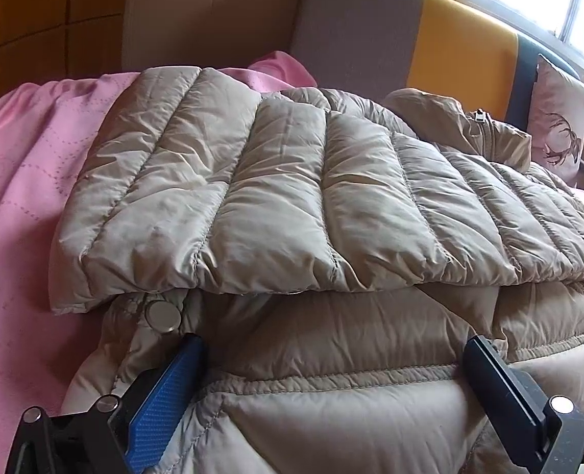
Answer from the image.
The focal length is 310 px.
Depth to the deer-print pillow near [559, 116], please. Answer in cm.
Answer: about 71.3 cm
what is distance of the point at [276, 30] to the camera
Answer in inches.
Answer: about 41.4 in
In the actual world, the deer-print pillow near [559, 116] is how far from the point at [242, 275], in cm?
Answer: about 116.4 cm
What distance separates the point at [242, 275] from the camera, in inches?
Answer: about 3.7 in
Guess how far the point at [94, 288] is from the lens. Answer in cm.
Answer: about 9.0 cm
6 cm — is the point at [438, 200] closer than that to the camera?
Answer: no
